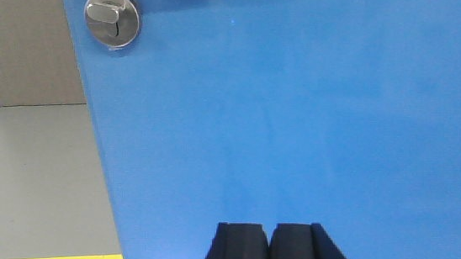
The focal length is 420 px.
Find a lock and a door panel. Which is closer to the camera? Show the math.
Lock: at (112, 19), depth ≈ 38.8 cm
Door panel: at (353, 107), depth ≈ 43.6 cm
Compare the depths: 38.8 < 43.6
Answer: lock
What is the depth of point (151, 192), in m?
0.485
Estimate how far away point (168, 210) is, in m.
0.496
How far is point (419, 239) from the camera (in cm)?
51.4
